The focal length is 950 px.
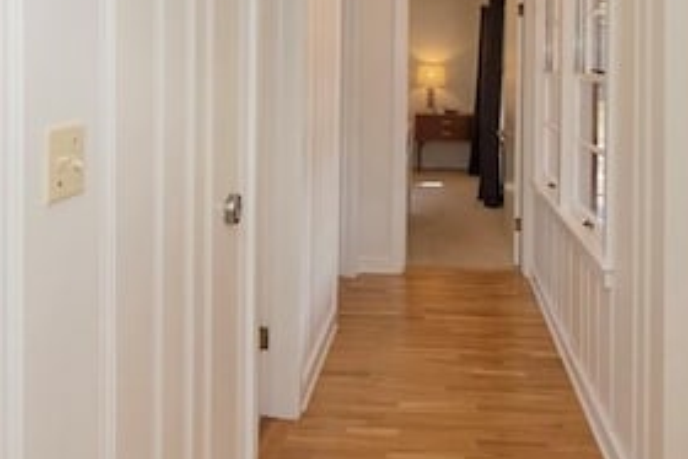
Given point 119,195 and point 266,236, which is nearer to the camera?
point 119,195

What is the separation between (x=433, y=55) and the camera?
1275 cm

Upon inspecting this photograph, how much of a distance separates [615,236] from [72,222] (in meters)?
2.28

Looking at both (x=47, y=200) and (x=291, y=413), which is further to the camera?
(x=291, y=413)

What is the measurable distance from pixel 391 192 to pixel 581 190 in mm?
1936

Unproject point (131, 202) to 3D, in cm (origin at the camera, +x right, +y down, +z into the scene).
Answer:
(-38, -5, 170)

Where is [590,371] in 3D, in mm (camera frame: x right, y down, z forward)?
(1022, 585, 3909)

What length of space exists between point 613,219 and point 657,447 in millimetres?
847

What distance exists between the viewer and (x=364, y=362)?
4564 mm

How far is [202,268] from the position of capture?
2232mm

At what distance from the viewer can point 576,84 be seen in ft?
15.2

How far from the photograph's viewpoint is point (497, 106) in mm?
10453

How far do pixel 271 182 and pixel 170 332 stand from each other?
1.90 m

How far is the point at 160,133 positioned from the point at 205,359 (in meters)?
0.65

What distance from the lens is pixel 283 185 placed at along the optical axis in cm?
384

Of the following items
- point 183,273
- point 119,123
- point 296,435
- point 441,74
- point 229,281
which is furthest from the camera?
point 441,74

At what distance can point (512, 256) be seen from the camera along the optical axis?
7188 millimetres

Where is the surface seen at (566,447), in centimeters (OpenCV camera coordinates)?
(83, 81, 354)

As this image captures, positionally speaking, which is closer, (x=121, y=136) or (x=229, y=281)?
(x=121, y=136)

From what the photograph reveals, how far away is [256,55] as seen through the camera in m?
2.72

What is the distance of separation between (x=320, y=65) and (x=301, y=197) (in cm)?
79

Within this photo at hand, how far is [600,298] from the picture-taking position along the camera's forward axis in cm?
367

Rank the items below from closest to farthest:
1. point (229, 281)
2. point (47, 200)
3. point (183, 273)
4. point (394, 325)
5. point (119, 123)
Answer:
point (47, 200), point (119, 123), point (183, 273), point (229, 281), point (394, 325)
